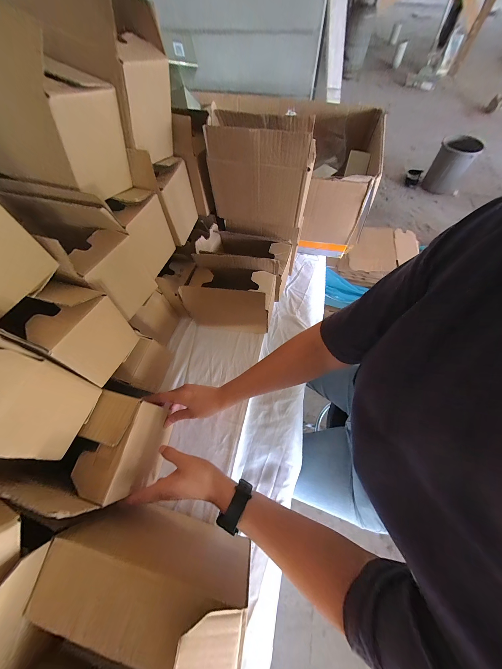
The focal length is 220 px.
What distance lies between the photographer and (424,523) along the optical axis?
185 millimetres

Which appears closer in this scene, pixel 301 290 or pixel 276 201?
pixel 276 201

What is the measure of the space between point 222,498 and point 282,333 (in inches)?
14.04

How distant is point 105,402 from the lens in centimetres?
33.2

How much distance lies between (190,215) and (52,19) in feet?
0.845

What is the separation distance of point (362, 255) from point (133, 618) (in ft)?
3.283

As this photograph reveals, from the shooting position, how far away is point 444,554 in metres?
0.165

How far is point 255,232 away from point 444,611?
569 millimetres

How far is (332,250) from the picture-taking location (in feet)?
2.107

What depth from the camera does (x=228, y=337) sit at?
0.549 meters

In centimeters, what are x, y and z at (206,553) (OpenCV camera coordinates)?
(-6.1, 30.0, 30.7)

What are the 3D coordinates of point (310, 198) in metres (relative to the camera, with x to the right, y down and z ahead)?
(0.136, -0.311, 0.510)

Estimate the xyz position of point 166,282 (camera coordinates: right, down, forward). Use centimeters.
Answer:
(-16.9, -10.4, 44.6)

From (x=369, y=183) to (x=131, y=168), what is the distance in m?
0.452

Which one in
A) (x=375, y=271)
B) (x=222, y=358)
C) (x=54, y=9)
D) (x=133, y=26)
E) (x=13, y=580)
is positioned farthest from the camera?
(x=375, y=271)

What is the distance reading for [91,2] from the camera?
0.760ft

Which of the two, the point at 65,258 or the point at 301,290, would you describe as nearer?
the point at 65,258

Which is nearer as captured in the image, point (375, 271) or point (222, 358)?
point (222, 358)

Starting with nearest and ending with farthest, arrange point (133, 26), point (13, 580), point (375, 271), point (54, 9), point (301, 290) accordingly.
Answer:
point (13, 580)
point (54, 9)
point (133, 26)
point (301, 290)
point (375, 271)

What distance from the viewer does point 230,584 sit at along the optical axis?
263 millimetres

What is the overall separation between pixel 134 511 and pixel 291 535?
0.771 ft

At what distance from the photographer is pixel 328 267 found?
91.9cm

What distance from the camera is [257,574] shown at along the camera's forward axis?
0.362 metres
